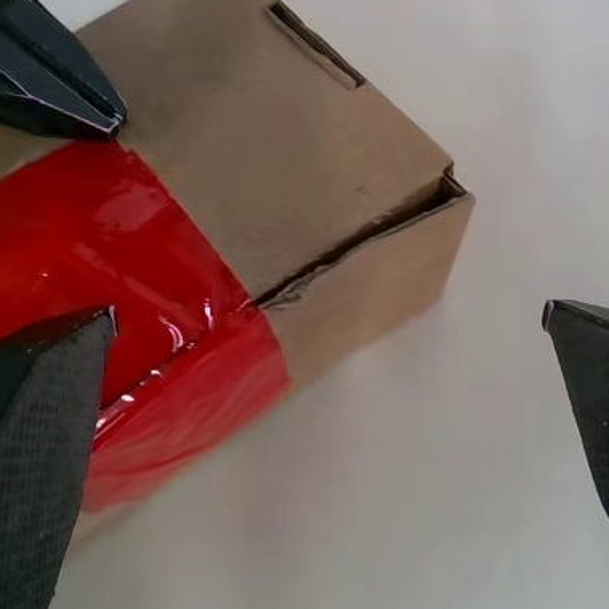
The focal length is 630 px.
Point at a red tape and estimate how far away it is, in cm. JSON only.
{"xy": [80, 228], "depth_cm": 12.4}
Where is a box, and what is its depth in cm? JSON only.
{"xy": [322, 196], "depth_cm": 12.0}
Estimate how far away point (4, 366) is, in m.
0.07
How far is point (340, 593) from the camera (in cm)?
12.4
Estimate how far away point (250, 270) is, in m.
0.12
